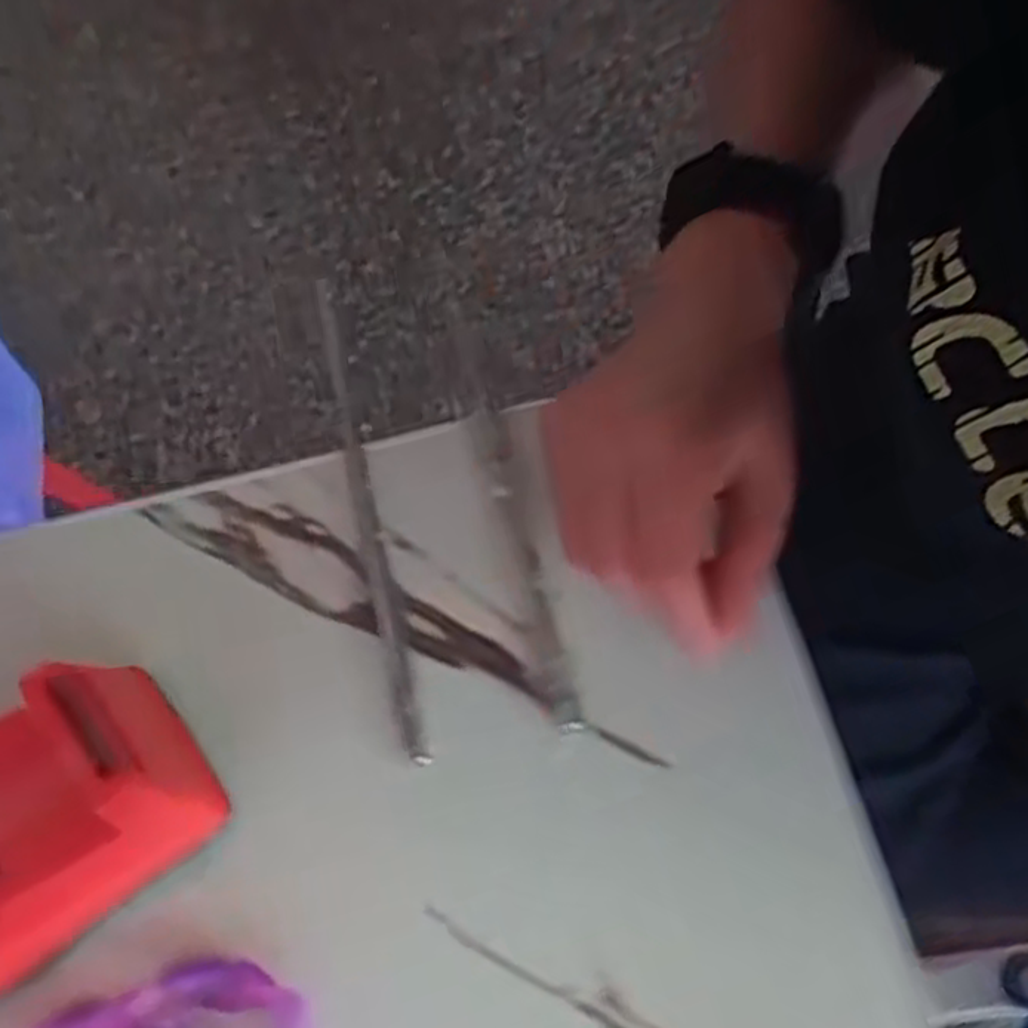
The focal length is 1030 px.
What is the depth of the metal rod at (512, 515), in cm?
35.5
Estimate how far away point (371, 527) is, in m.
0.361
